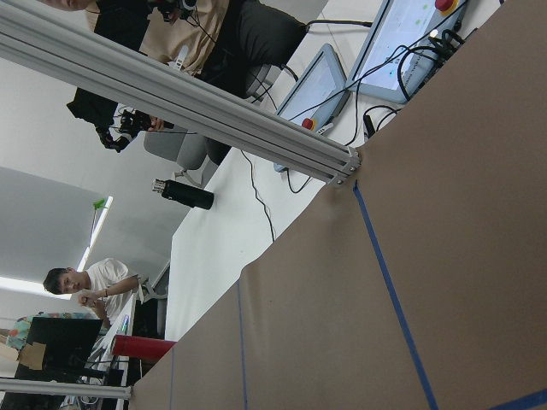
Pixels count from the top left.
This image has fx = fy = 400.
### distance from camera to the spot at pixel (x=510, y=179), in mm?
It's roughly 412 millimetres from the lens.

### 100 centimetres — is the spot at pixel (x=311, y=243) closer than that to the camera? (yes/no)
yes

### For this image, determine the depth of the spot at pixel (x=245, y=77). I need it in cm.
160.8 centimetres or so.

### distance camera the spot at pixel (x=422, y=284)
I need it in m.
Estimated at 0.470 metres.

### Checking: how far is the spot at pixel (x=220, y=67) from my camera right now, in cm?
Close to 157.6 centimetres.

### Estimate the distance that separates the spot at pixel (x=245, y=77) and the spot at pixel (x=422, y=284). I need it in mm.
1325 millimetres

